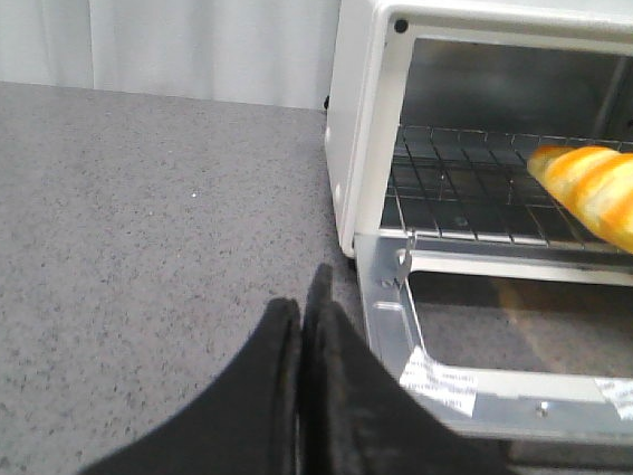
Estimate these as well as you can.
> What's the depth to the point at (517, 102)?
About 0.543 metres
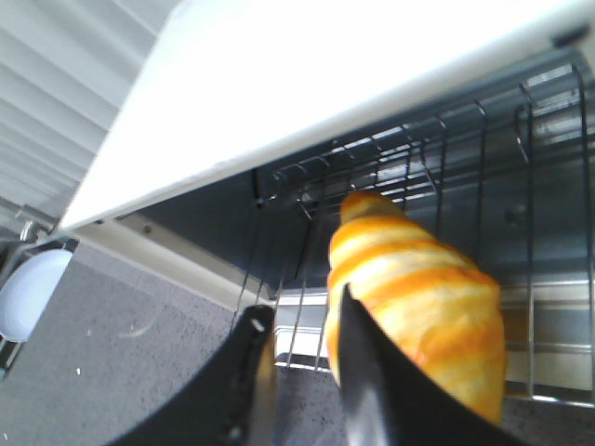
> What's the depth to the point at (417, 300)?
About 0.174 metres
